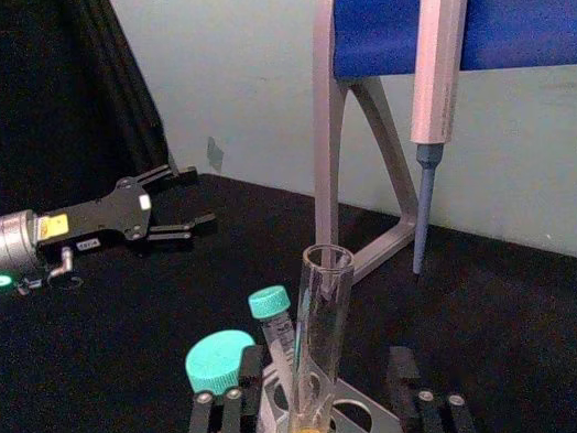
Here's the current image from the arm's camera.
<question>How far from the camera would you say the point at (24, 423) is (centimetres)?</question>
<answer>36.5 centimetres</answer>
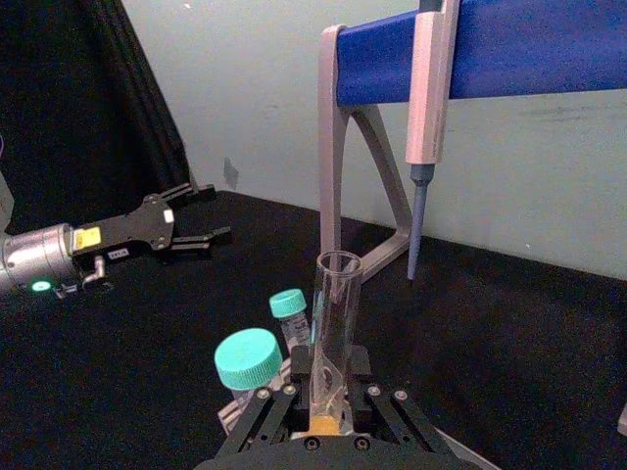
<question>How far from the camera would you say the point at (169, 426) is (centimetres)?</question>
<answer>31.8 centimetres</answer>
